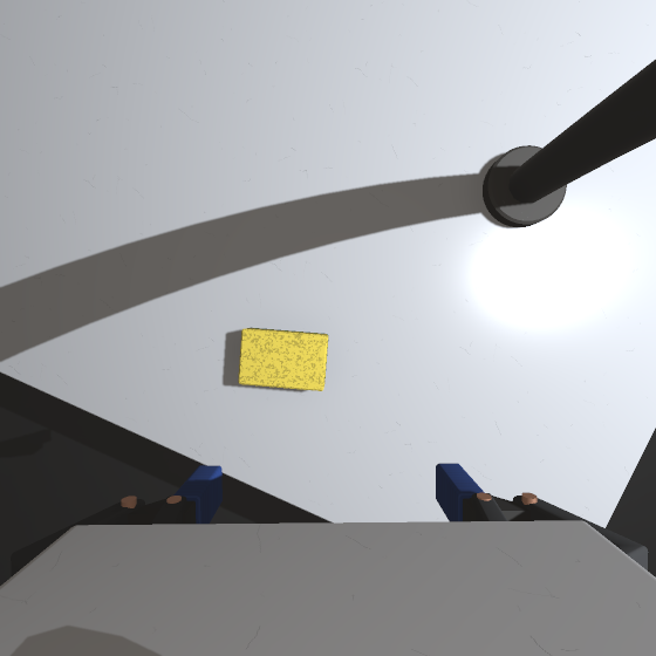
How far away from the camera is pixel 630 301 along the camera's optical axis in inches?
17.75

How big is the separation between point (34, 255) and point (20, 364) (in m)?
0.140

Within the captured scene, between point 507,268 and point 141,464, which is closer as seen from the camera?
point 507,268

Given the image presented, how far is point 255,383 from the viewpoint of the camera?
0.433 metres

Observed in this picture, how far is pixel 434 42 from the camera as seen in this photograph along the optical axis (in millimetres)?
446

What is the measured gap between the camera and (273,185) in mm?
459

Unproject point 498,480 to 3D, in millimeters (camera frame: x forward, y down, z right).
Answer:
(464, 190, 211)

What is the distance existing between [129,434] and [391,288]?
3.690 feet

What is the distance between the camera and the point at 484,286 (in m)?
0.455

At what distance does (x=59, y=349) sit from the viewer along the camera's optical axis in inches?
18.69

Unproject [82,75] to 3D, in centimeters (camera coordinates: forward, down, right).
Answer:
(46.0, -31.1, -30.2)

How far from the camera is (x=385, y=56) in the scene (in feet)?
1.472

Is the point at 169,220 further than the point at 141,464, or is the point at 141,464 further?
the point at 141,464

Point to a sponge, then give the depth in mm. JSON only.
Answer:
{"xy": [282, 359], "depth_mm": 431}

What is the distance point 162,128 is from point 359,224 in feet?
0.884

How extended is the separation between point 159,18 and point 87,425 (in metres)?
1.191

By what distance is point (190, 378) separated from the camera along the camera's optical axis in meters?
0.471

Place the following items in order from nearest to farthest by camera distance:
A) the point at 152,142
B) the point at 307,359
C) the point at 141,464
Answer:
the point at 307,359 → the point at 152,142 → the point at 141,464
